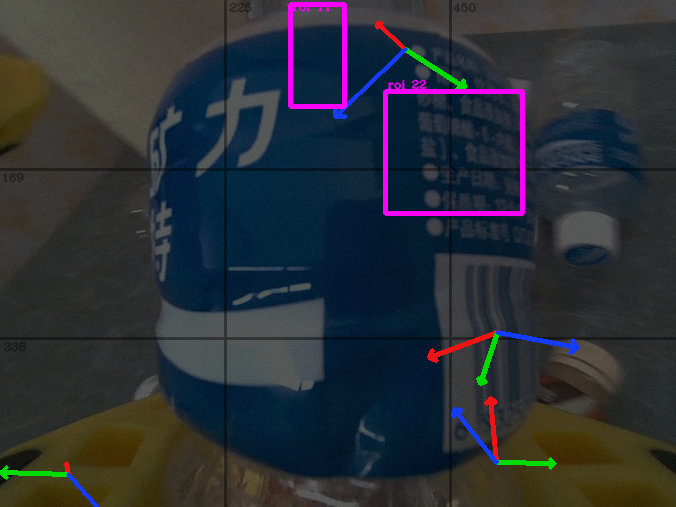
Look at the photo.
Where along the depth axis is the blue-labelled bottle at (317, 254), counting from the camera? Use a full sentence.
Relative to the camera, the blue-labelled bottle at (317, 254) sits at a depth of 5.5 centimeters.
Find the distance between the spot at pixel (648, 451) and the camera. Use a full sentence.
In this image, the depth of the spot at pixel (648, 451) is roughly 6.3 centimeters.
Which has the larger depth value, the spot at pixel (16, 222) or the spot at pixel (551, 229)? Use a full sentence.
When the spot at pixel (16, 222) and the spot at pixel (551, 229) are compared by camera distance, the farther is the spot at pixel (16, 222).
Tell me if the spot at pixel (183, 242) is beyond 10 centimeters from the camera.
Nope.
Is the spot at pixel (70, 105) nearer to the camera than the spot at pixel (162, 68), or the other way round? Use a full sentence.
Comparing the spot at pixel (162, 68) and the spot at pixel (70, 105), the smaller distance from the camera belongs to the spot at pixel (162, 68).
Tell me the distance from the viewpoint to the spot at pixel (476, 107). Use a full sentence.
Relative to the camera, the spot at pixel (476, 107) sits at a depth of 6.4 centimeters.
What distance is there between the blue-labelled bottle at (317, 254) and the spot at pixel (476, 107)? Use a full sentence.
The Euclidean distance from the blue-labelled bottle at (317, 254) to the spot at pixel (476, 107) measures 3.5 centimeters.
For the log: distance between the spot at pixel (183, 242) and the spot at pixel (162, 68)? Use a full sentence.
A straight line from the spot at pixel (183, 242) to the spot at pixel (162, 68) would be 43.9 centimeters long.
